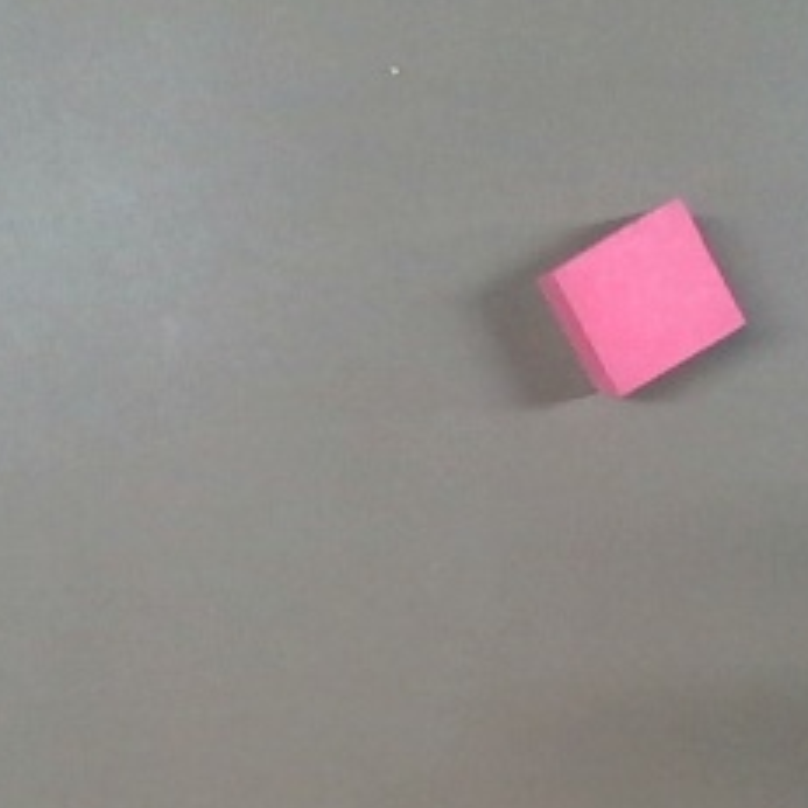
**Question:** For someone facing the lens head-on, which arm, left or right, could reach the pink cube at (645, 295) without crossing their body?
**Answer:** Left.

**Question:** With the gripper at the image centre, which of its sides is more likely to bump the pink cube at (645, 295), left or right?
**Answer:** Right.

